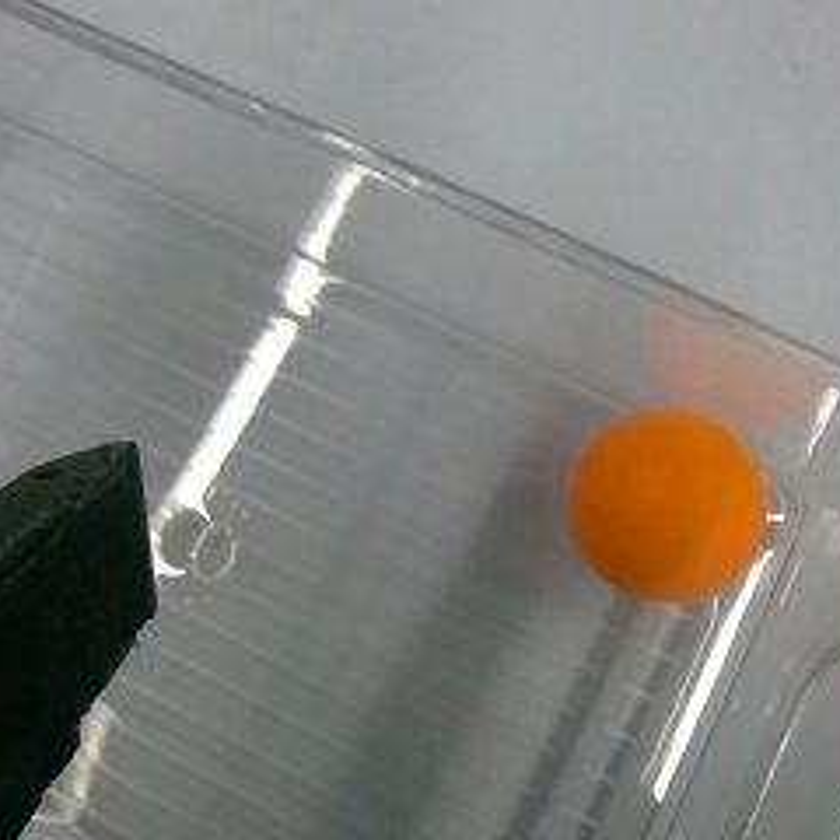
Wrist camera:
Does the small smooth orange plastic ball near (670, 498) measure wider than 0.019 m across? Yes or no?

Yes.

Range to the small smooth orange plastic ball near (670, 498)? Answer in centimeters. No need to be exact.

15 cm.

